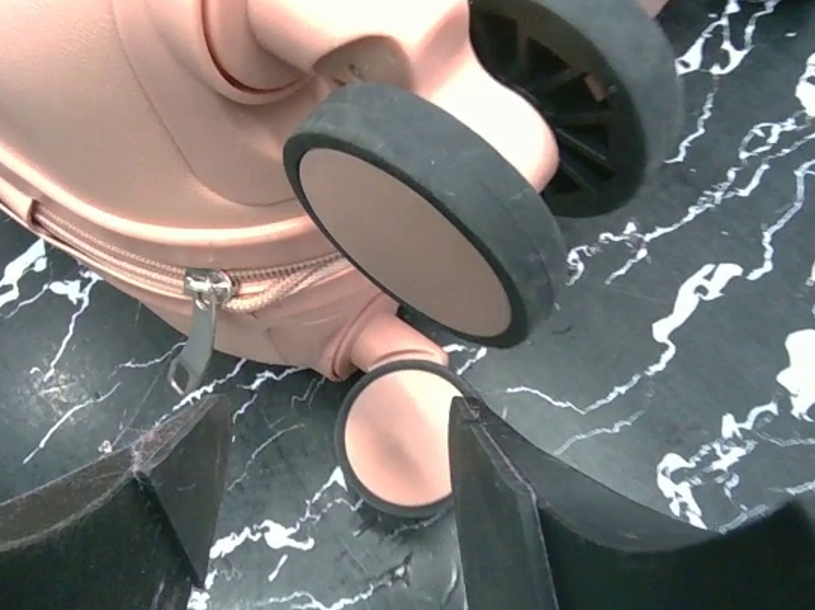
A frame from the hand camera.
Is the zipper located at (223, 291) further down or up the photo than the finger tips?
up
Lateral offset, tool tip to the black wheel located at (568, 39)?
right by 3.9 cm
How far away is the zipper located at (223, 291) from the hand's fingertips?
5.1 cm
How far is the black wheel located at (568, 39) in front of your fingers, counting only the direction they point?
1.6 cm
